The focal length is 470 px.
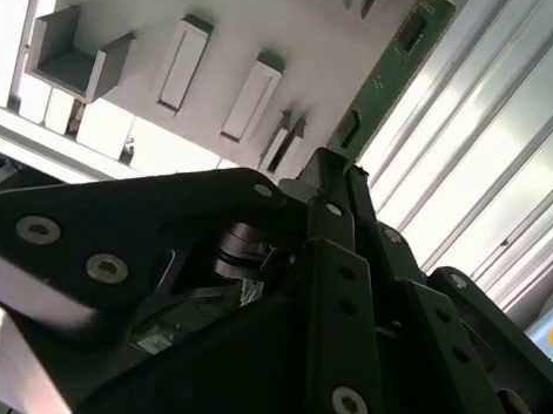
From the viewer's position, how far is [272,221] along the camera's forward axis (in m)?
0.112

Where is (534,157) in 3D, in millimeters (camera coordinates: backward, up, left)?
(-306, 34, -176)

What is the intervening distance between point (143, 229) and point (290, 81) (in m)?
0.220

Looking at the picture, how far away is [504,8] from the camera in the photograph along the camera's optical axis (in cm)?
26.0

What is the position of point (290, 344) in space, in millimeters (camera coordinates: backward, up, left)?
(-78, -23, -2)

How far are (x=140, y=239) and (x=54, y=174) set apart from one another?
0.300 metres

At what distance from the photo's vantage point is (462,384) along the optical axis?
0.074 m

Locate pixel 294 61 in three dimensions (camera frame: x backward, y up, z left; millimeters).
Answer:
(-280, 88, -11)

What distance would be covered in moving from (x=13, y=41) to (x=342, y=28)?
20.6 centimetres

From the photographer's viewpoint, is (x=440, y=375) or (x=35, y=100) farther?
(x=35, y=100)

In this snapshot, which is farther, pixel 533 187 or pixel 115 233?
pixel 533 187

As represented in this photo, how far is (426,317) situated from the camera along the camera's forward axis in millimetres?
89

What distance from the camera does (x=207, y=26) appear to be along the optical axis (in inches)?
10.78

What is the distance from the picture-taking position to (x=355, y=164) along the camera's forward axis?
160 millimetres

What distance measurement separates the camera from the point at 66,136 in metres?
0.334

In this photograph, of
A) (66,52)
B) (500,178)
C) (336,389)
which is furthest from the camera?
(500,178)

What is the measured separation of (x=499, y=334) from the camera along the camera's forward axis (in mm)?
104

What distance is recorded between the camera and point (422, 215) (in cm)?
33.8

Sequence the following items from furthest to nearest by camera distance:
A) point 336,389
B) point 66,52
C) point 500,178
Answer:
point 500,178 → point 66,52 → point 336,389

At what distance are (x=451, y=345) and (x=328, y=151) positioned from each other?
0.092 metres

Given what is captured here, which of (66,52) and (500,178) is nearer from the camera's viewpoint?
(66,52)

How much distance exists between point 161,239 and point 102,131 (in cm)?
26.3

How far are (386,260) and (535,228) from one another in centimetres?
27.7
